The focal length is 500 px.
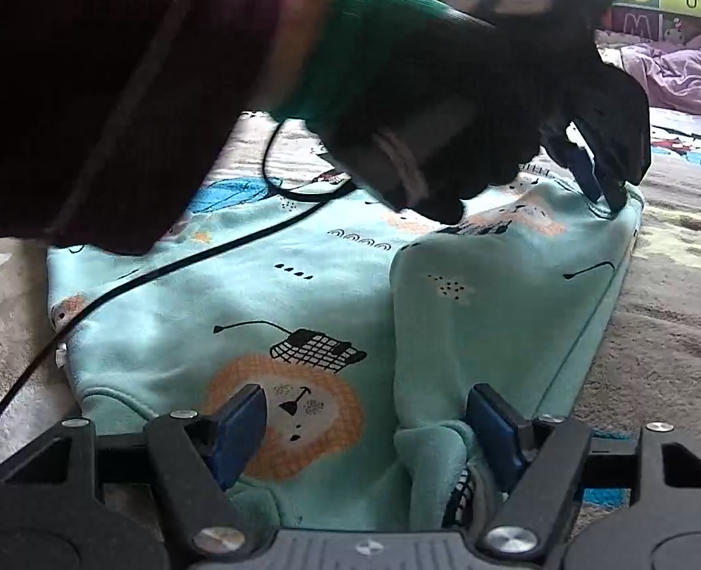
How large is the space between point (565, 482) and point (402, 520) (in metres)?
0.062

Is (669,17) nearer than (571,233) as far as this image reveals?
No

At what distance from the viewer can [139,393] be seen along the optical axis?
175 mm

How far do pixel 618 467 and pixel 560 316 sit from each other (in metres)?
0.116

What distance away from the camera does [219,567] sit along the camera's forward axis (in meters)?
0.052

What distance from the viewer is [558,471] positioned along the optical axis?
0.073 meters

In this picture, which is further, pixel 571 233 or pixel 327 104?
pixel 571 233

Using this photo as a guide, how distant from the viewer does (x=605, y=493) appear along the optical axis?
128 millimetres

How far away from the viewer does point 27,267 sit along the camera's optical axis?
0.311 metres

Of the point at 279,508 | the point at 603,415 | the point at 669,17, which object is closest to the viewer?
the point at 279,508

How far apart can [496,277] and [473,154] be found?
5.7 cm

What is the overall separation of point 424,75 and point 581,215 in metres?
0.150

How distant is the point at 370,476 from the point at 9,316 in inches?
9.37

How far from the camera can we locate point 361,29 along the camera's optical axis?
0.174m

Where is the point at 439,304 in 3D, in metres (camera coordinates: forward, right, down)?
(0.182, 0.033, 0.007)

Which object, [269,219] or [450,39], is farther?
[269,219]

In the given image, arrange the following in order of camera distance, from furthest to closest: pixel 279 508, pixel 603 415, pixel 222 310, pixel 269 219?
pixel 269 219
pixel 222 310
pixel 603 415
pixel 279 508

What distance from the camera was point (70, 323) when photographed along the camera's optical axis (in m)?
0.211

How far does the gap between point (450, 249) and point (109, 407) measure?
0.504 ft

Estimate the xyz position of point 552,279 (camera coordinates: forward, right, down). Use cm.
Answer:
(20.8, 9.0, -0.2)

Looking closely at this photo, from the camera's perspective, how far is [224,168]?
0.530 meters

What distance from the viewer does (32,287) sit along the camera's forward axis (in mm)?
279

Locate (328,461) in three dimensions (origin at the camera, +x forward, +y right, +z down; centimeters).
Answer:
(14.6, -0.7, 5.4)
